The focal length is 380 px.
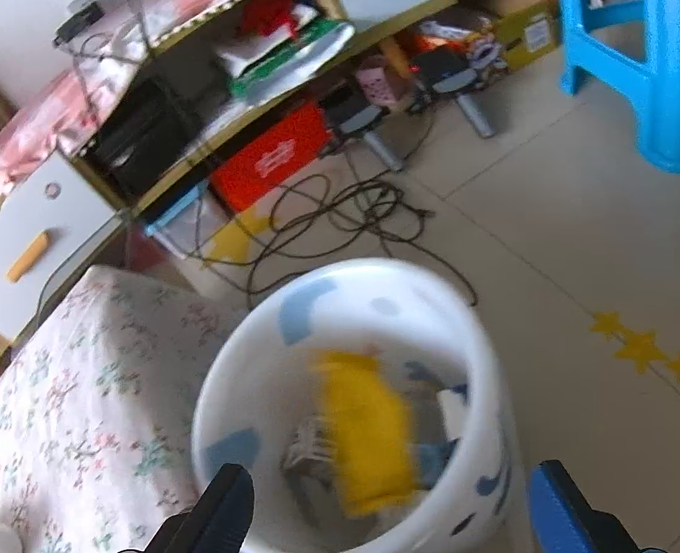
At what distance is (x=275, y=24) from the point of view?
2.397 ft

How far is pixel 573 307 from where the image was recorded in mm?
488

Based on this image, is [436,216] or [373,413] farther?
[436,216]

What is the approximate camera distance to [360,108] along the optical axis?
2.528ft

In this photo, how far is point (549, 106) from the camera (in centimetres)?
74.2

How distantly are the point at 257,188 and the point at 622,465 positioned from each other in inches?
32.19

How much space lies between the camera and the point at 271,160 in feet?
2.85

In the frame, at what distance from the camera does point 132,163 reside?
2.272 ft

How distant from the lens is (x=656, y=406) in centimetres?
36.9

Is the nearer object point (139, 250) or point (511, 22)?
point (139, 250)

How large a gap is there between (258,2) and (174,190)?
0.41 meters

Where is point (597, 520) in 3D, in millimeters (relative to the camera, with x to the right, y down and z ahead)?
(53, 49, 66)

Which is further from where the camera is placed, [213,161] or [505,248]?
[213,161]

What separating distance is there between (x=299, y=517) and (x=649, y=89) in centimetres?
69.3

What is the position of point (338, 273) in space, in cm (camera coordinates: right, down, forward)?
(-0.1, -0.2, 28.1)

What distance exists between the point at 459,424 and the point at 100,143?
0.71 m

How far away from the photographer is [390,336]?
1.030ft

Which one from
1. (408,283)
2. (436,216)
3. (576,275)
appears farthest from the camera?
(436,216)

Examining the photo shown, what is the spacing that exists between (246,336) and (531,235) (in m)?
0.46

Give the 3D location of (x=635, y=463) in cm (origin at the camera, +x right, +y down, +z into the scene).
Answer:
(31.5, 19.1, 34.6)

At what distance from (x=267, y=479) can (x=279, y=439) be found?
34 mm

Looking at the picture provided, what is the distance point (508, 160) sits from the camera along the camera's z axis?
2.270 feet

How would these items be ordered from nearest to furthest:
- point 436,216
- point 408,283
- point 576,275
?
point 408,283, point 576,275, point 436,216
